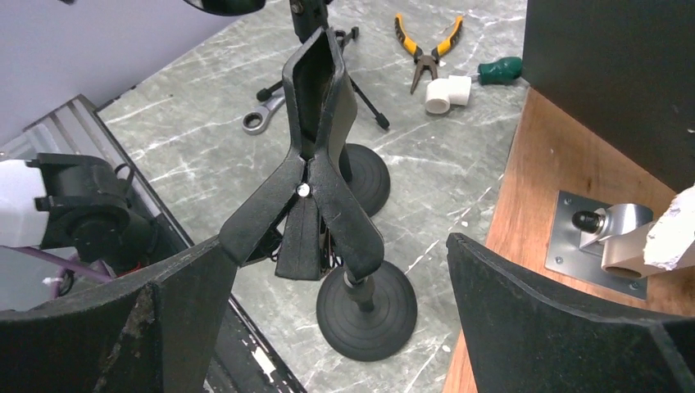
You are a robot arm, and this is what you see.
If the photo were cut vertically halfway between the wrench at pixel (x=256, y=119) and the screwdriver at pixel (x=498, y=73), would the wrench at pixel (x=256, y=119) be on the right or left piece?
left
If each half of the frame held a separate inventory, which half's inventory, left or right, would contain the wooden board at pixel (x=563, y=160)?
right
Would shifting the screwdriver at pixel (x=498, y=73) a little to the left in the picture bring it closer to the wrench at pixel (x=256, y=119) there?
yes
